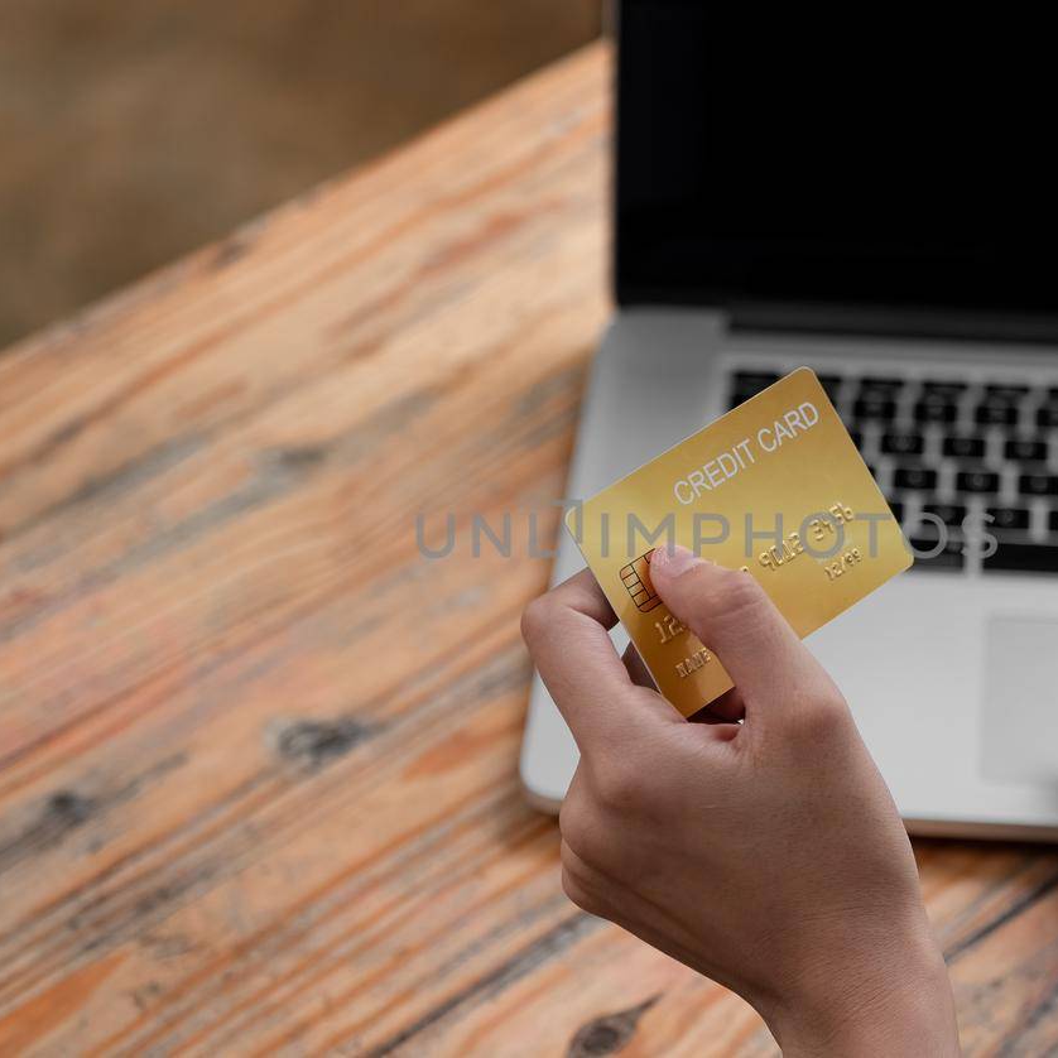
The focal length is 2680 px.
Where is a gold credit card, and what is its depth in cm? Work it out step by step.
Position in the image: (742, 522)
Edge pixels: (614, 602), (860, 461)
Span in pixels = √((860 - 614)² + (602 - 461)²) = 284 px
True span ≈ 7.4 cm
Depth = focal length × true span / span in pixels = 2680 × 7.4 / 284 = 69.8 cm
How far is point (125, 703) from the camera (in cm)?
85.4
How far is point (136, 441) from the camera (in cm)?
94.3
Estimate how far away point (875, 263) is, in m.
0.940
